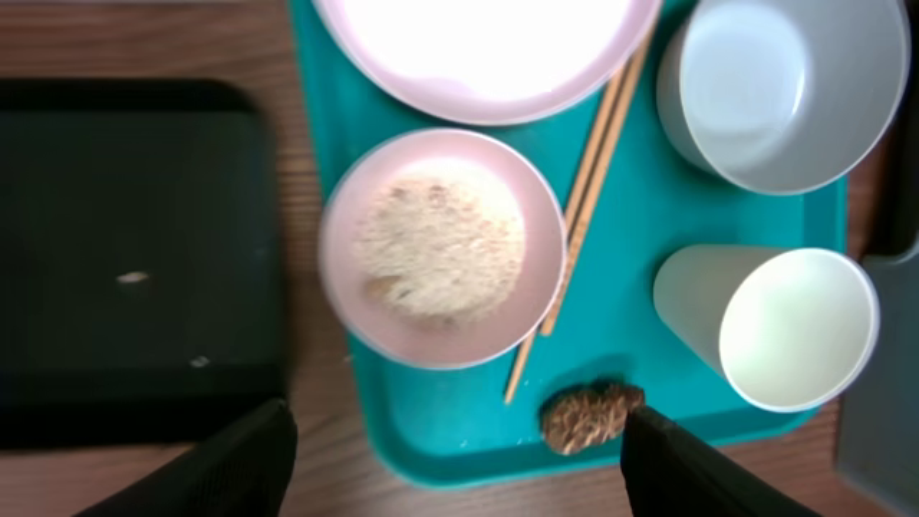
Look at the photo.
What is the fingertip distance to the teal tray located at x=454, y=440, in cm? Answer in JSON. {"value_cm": 22.4}
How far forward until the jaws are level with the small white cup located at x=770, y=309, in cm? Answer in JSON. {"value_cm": 12.5}
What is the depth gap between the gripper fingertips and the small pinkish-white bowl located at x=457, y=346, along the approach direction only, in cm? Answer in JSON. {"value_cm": 13.7}
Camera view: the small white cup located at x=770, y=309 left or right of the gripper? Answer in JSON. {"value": "right"}
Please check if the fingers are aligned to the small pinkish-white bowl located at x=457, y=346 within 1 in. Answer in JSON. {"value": false}
